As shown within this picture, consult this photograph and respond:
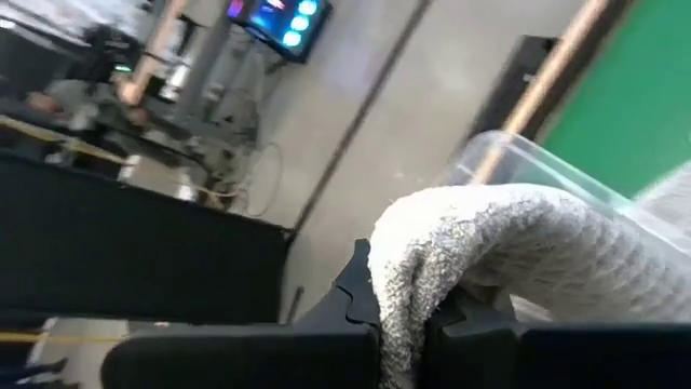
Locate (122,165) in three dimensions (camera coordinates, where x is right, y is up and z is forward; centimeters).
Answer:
(-155.3, 21.9, 238.2)

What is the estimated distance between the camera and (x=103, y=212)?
4.634ft

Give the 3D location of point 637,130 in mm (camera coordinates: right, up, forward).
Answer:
(308, 72, 368)

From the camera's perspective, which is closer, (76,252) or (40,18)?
(76,252)

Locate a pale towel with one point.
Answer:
(518, 243)

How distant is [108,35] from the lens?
2313 millimetres

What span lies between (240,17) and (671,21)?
2313 millimetres

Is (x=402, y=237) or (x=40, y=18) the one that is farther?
(x=40, y=18)

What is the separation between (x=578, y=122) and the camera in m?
0.412

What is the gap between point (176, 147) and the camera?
2633mm

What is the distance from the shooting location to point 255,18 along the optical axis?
2.220 meters

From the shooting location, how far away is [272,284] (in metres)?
1.920

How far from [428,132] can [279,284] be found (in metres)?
1.143

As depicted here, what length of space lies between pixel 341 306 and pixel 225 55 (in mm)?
2928

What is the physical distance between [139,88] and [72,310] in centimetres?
146.9

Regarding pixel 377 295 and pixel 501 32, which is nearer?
pixel 377 295

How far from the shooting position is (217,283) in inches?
66.44

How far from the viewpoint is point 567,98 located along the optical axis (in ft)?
1.403
